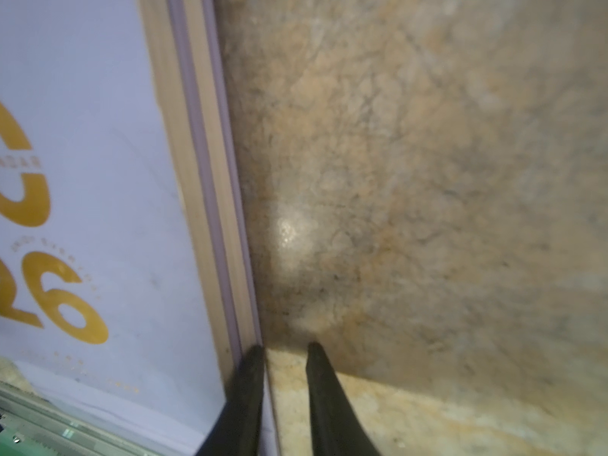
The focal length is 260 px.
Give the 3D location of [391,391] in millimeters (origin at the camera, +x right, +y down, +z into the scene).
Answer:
(31, 55, 98)

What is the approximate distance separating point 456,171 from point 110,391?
15.4cm

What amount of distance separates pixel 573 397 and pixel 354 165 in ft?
0.293

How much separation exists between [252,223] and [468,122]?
0.062 meters

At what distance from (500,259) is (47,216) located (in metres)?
0.124

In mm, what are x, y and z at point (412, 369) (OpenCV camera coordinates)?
(36, 45, 91)

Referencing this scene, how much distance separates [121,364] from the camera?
0.307 ft

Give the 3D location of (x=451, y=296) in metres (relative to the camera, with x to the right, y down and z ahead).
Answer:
(0.042, 0.018, 0.077)

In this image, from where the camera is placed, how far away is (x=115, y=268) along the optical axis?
0.069 metres

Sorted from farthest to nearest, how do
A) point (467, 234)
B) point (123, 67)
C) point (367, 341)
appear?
point (367, 341), point (467, 234), point (123, 67)

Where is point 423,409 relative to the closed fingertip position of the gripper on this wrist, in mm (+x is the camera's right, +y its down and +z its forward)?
(49, 14, 1)

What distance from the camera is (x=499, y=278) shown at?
7.2cm

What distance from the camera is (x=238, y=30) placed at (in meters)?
0.060

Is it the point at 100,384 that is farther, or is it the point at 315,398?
the point at 100,384

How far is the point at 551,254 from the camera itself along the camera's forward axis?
6.6 cm

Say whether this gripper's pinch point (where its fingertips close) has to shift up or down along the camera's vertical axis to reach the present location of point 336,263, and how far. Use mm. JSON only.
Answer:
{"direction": "up", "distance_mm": 37}

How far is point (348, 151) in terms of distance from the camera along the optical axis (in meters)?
0.066

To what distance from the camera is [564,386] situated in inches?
3.16

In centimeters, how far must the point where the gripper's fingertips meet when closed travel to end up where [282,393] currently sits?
2.8

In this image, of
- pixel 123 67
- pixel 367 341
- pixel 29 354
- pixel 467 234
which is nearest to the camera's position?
pixel 123 67

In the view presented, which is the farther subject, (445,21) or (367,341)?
(367,341)

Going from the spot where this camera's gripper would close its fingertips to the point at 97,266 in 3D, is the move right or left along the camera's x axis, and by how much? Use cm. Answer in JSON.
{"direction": "left", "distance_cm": 5.5}

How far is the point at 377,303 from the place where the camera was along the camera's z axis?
8.4cm

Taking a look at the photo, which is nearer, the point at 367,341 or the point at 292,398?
the point at 367,341

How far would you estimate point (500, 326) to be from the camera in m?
0.077

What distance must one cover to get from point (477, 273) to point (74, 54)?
105mm

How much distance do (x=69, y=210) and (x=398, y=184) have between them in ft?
0.287
